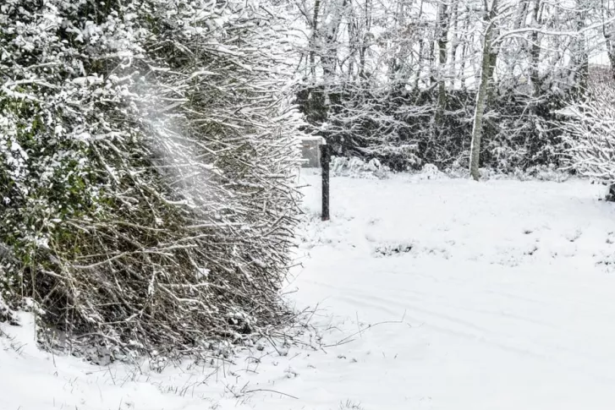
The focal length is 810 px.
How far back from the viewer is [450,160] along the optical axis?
18961 mm

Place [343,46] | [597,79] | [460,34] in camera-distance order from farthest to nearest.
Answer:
[343,46] → [460,34] → [597,79]

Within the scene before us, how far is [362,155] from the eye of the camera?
19163 millimetres

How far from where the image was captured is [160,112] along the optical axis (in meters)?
4.99

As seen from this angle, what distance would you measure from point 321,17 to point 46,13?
17688mm

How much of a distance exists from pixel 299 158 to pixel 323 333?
1.42 meters

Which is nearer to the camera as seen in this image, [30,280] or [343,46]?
[30,280]

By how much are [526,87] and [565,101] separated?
3.90 ft

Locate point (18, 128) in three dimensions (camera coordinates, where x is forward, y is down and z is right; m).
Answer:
(4.25, -0.40, -1.51)

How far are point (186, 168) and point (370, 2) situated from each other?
16.7 metres

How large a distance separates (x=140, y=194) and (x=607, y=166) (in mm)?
8457

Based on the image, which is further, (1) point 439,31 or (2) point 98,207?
(1) point 439,31

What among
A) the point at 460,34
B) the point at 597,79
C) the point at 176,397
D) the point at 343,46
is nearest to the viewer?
the point at 176,397

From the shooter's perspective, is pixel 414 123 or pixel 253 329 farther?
pixel 414 123

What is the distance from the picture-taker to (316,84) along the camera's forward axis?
19.7m

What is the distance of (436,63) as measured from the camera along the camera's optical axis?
2011 centimetres

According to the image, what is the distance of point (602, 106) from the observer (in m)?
11.6

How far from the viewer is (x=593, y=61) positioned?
20629 millimetres

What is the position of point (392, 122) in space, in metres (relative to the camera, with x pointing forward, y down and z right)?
(18.90, -1.95, 2.01)

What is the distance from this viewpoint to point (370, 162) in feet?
60.8

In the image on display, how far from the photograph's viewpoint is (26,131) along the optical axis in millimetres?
4244

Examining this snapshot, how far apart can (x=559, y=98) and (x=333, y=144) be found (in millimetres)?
5377

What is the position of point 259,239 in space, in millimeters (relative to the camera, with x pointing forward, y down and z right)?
(5914, 249, -348)
